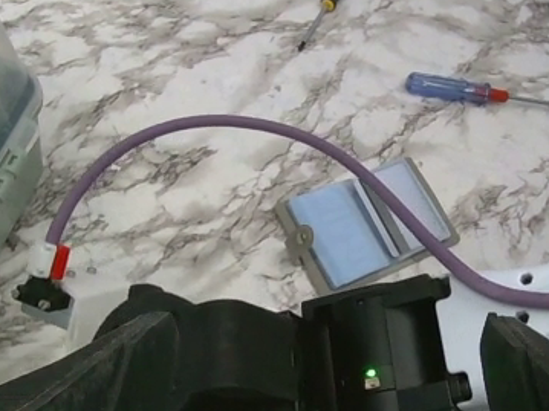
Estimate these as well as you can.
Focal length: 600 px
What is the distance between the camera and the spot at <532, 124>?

67.7 centimetres.

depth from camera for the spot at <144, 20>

65.2 centimetres.

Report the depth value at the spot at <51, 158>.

55.9 centimetres.

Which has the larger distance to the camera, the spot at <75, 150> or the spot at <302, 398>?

The spot at <75, 150>.

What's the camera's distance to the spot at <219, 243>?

54.4 centimetres.

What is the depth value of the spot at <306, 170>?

59.5 centimetres.

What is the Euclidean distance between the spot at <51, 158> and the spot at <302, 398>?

37.7 centimetres.

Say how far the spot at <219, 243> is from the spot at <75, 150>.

15.3 centimetres.

